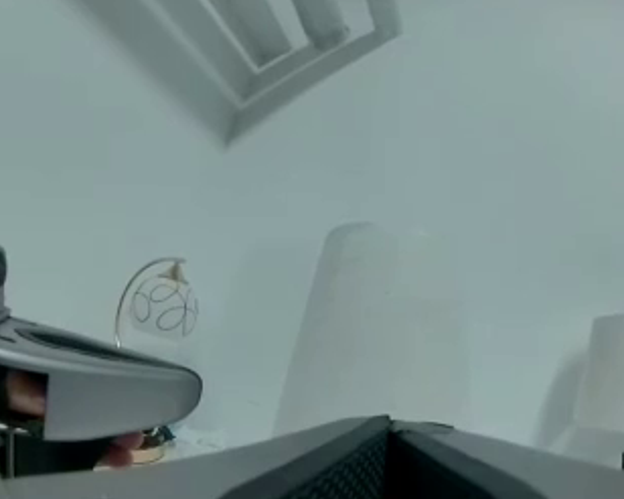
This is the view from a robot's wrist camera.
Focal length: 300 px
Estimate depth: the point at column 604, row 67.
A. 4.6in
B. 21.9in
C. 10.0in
B
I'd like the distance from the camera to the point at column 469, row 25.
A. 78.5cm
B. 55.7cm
A
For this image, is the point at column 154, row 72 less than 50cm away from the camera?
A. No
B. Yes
A
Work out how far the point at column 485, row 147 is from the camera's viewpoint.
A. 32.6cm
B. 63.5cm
B
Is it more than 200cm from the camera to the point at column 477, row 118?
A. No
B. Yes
A
